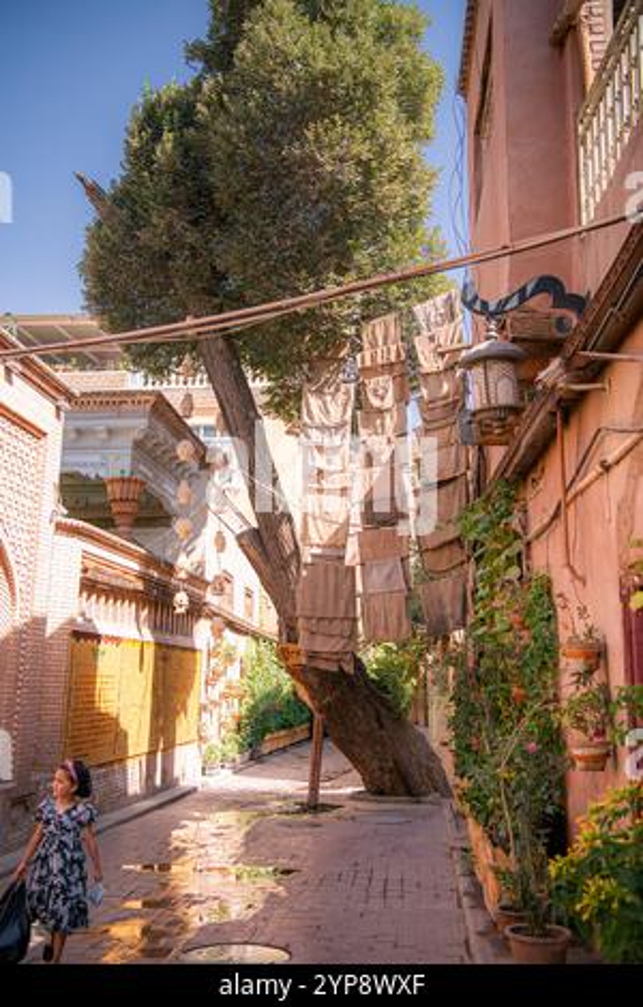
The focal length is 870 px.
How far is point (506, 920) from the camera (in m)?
6.21
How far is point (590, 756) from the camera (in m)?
5.63
